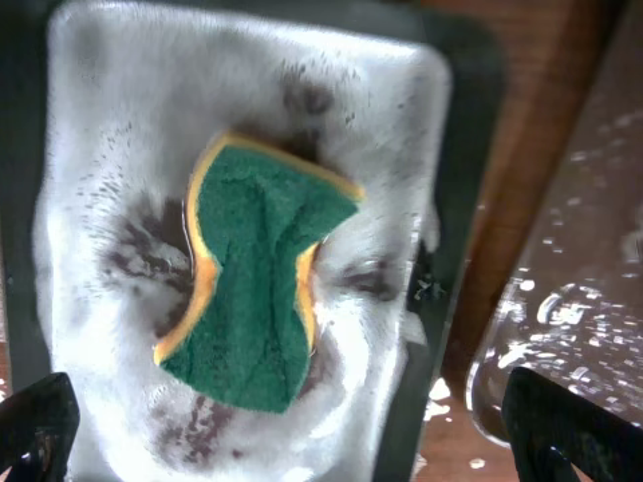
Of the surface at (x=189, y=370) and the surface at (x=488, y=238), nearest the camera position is the surface at (x=189, y=370).
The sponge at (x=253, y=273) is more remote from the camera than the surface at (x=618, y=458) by 12 cm.
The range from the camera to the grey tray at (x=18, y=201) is 18 cm.
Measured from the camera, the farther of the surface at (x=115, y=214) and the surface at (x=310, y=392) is the surface at (x=310, y=392).
